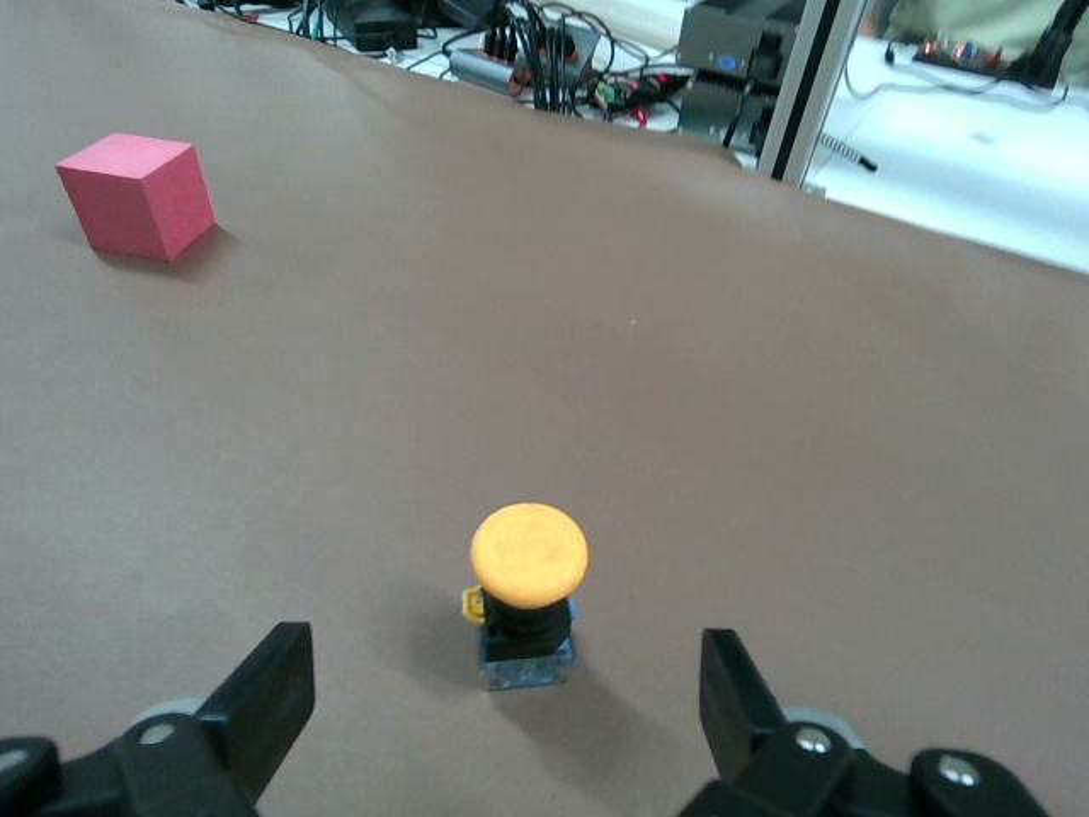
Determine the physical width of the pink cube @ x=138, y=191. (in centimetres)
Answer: 8.3 centimeters
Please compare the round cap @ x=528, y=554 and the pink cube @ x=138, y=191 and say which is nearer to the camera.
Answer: the round cap
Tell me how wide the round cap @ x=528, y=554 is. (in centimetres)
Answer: 3.8 centimeters
